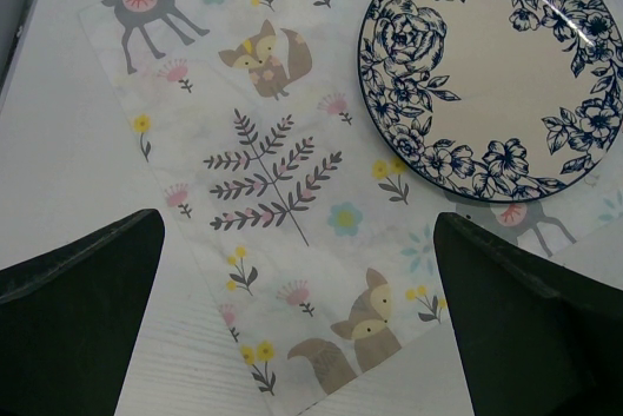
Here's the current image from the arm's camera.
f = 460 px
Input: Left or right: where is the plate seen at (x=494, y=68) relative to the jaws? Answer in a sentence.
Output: To reach the plate, the hand has to go right.
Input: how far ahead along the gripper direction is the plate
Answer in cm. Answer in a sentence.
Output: The axial distance from the jaws to the plate is 22 cm.
